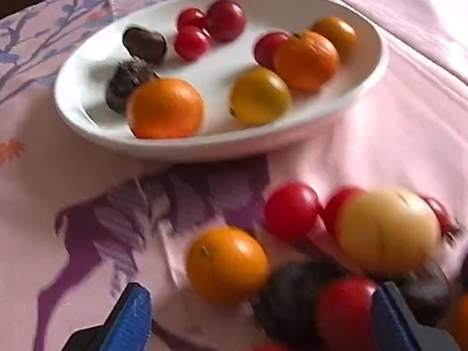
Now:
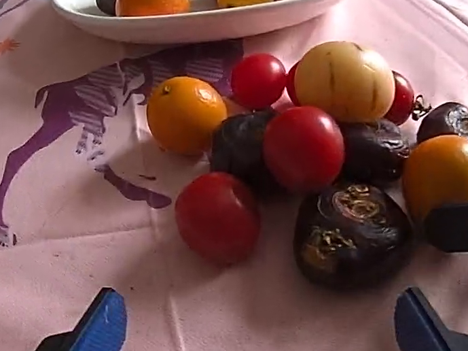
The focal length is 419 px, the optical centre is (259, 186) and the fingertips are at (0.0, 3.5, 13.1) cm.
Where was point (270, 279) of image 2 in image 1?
out of view
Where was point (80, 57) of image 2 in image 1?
[95, 171]
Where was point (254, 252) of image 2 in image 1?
out of view
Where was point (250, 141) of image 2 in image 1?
[297, 304]
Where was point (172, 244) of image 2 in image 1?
out of view
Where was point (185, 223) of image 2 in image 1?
out of view
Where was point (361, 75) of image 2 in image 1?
[407, 232]
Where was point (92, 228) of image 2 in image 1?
out of view
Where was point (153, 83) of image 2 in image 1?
[178, 207]
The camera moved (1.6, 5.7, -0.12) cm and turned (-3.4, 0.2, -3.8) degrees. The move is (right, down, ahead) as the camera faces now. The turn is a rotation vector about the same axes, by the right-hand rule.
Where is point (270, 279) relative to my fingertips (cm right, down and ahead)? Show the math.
Match in image 1: out of view, so can't triangulate
Estimated depth ≈ 15.1 cm
Right of the camera = (x - centre x) * depth / focal length = (270 - 259) * 15.1 / 419 = 0.4 cm
Down from the camera = (y - centre y) * depth / focal length = (279 - 186) * 15.1 / 419 = 3.4 cm
From the fingertips = (right, down, depth) - fingertips = (0.4, 3.4, 15.1) - (0.0, 3.5, 13.1) = (0.4, -0.1, 2.0) cm
Between the fingers? no
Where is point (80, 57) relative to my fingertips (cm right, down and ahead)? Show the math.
Match in image 1: (95, 171)
Lens distortion: too large to triangulate
Estimated depth ≈ 26.9 cm
Right of the camera ≈ -12.8 cm
Down from the camera ≈ -9.2 cm
From the fingertips = (right, down, depth) - fingertips = (-12.8, -9.2, 26.9) - (0.0, 3.5, 13.1) = (-12.8, -12.7, 13.8) cm
Between the fingers? no
